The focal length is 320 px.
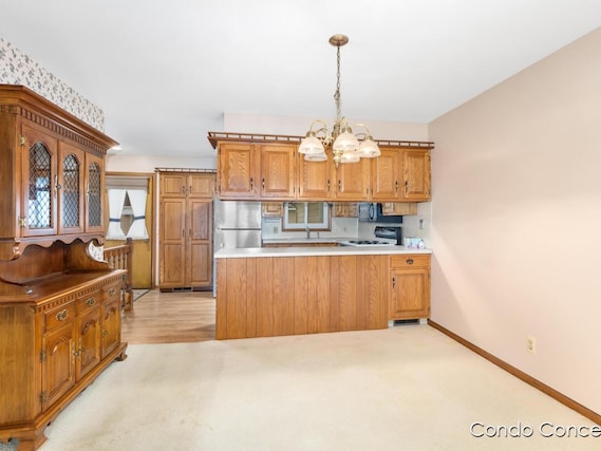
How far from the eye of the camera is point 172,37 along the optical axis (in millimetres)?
2140

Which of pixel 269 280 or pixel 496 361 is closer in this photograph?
pixel 496 361

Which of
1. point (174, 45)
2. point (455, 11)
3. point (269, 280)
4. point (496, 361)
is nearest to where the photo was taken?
point (455, 11)

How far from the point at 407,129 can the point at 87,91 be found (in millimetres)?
3484

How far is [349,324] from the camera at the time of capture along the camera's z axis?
358cm

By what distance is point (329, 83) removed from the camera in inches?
111

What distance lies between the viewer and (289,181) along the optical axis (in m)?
3.57

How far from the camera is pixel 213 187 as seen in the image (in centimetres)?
582

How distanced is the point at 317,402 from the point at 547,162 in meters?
2.41

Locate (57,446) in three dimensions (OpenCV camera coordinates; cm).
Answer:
(-135, 123, 178)

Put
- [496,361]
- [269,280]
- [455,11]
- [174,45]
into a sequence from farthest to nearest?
[269,280]
[496,361]
[174,45]
[455,11]

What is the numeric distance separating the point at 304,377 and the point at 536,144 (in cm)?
256

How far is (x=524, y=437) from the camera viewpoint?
1839 mm

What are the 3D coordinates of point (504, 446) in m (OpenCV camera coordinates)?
(1.15, 1.24, 1.77)

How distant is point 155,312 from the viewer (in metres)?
4.41

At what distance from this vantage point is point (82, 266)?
2697mm

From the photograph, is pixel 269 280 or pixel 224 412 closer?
pixel 224 412

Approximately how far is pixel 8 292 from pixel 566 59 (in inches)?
150

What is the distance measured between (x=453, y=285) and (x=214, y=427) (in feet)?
8.77

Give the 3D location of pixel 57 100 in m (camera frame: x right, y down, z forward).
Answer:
(-2.10, -1.08, 2.76)

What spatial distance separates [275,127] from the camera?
3646mm

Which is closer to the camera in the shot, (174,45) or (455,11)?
(455,11)

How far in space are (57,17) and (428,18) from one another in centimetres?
225
